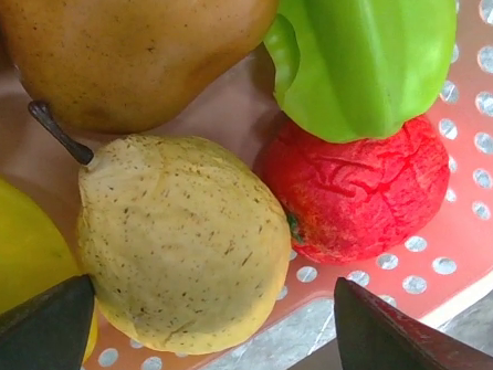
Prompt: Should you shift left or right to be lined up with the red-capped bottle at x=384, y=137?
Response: Not found.

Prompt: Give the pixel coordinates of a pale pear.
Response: x=182, y=244

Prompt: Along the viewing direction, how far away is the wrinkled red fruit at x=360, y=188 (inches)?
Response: 6.2 inches.

